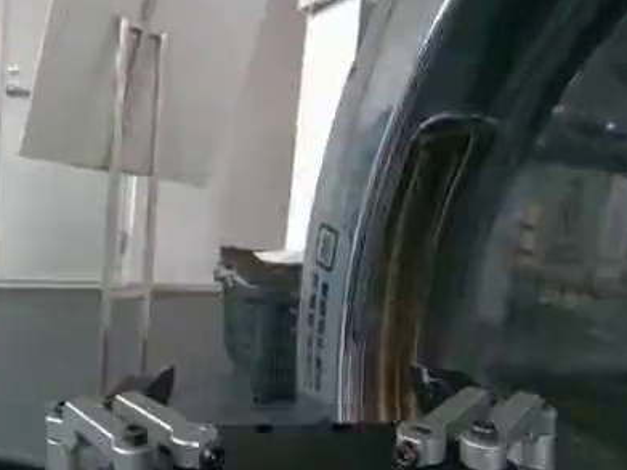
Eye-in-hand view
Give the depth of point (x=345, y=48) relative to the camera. About 191.0 centimeters.
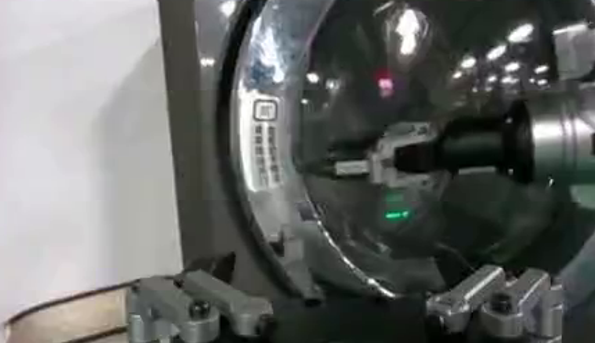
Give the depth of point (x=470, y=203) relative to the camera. About 57.5 centimeters.
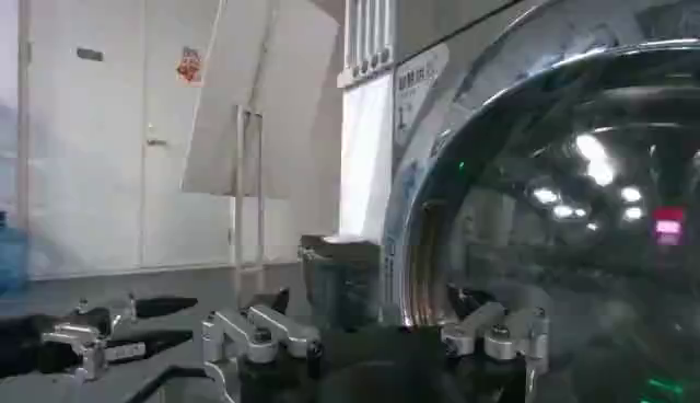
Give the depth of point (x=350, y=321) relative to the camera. About 188.6 centimeters.
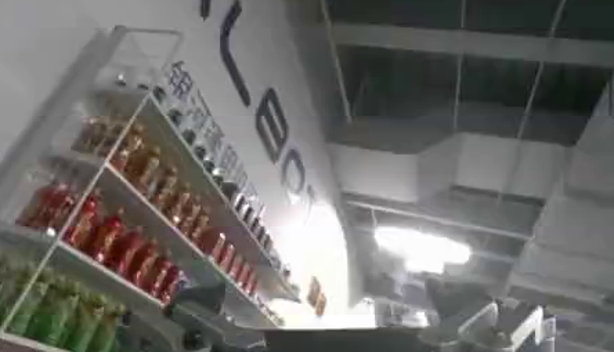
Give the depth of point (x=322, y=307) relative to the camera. About 577.8 centimeters.
